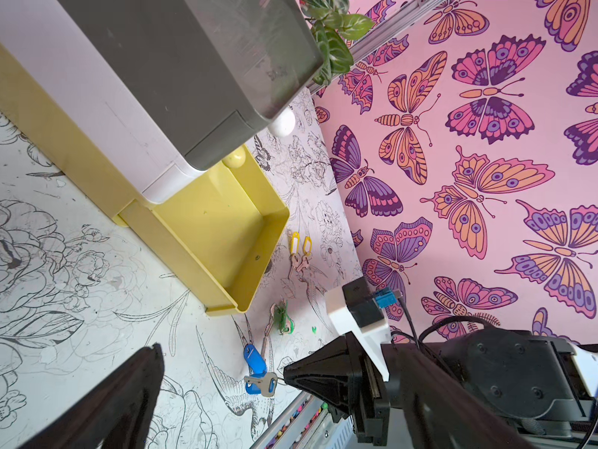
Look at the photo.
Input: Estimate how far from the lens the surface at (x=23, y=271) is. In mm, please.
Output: 191 mm
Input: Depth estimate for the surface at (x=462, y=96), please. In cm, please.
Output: 65.4 cm
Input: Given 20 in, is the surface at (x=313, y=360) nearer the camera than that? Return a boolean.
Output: True
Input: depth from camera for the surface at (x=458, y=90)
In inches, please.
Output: 25.9 in
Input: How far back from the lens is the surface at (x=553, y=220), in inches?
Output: 23.2 in
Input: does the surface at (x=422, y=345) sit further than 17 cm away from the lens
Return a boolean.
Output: True
